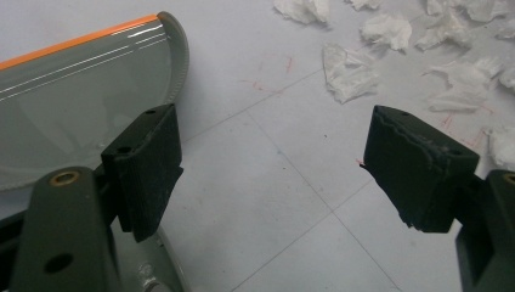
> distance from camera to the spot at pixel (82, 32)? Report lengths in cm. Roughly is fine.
That's 23 centimeters.
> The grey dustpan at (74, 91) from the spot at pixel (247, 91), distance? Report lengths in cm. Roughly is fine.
Around 13 centimeters, point to point.
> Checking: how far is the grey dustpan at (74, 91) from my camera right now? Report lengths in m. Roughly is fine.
Depth: 0.20 meters.
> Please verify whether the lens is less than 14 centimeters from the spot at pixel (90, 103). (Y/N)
N
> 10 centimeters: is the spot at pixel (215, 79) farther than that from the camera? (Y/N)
Y
